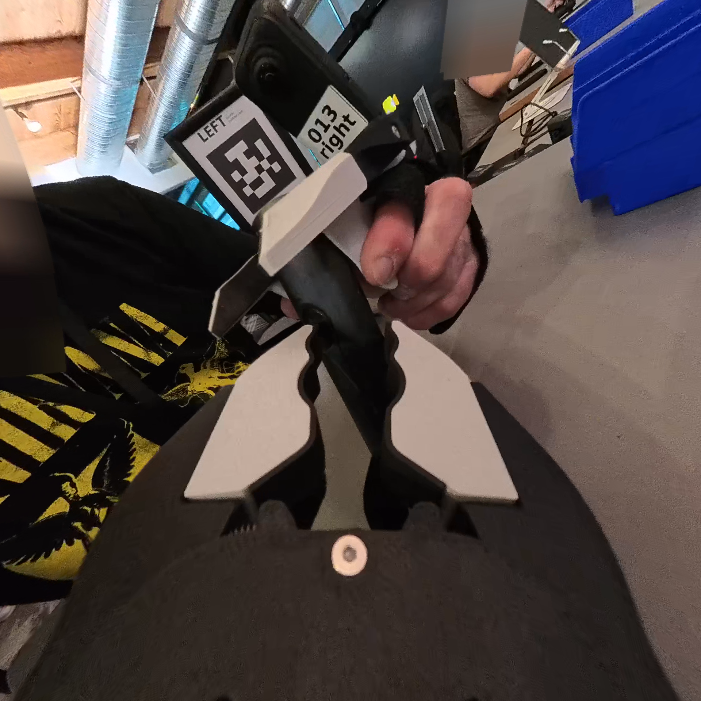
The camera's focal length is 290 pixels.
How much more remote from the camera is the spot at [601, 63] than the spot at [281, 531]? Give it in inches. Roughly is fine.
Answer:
10 in
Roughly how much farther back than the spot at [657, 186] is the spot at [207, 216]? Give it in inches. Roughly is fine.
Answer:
8 in
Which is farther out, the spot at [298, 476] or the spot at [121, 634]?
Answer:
the spot at [298, 476]
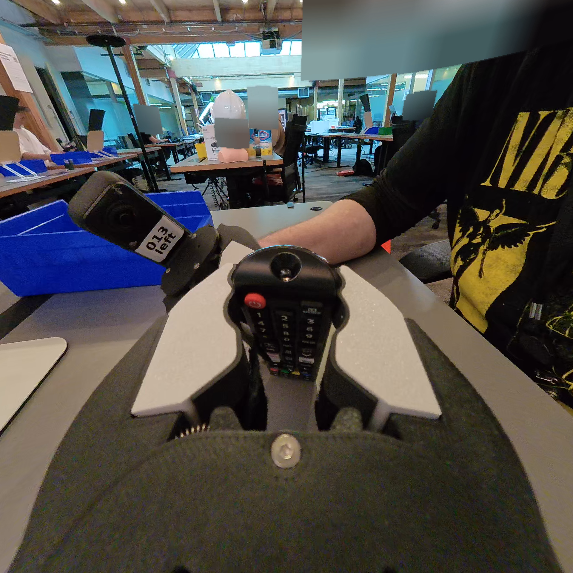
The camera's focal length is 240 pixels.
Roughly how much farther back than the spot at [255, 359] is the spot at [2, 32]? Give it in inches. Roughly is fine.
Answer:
158 in
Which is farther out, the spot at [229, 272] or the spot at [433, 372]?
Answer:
the spot at [229, 272]
